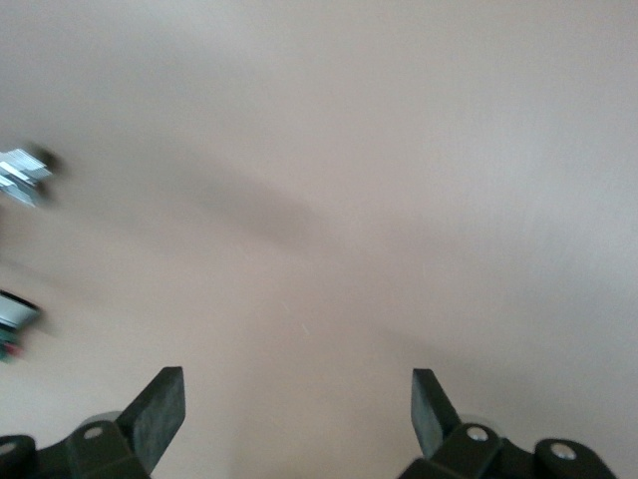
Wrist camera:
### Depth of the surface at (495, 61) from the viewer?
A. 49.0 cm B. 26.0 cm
B

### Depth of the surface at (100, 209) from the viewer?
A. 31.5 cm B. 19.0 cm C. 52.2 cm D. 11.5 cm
A

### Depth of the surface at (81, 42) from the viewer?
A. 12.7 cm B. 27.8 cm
B

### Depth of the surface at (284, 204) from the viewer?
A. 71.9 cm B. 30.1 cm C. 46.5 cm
B

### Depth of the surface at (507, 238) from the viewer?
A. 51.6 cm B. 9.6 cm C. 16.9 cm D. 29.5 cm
D

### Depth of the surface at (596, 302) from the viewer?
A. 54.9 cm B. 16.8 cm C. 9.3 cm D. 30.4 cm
D

